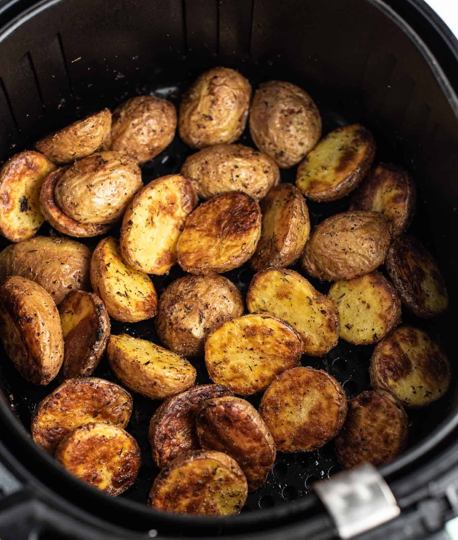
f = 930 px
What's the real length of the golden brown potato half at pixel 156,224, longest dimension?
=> 2 inches
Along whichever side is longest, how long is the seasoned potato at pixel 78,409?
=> 2 inches
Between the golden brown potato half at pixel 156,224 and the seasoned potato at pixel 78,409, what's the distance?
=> 4 inches
